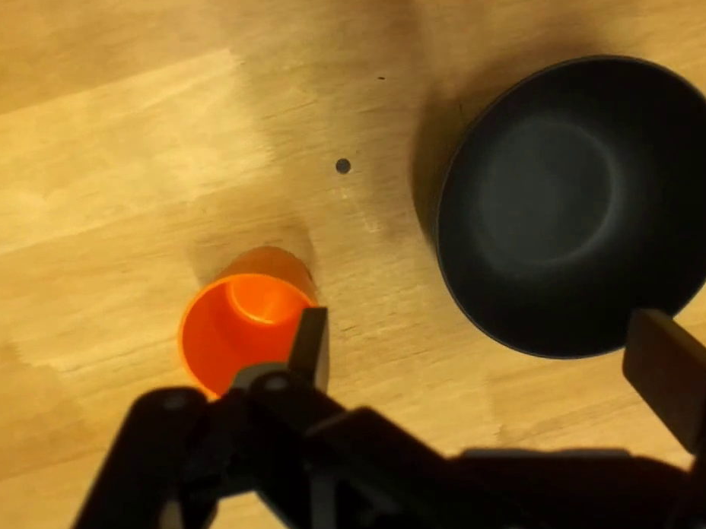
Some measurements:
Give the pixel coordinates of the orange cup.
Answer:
column 243, row 319
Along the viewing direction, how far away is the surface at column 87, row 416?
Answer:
Roughly 40 centimetres from the viewpoint.
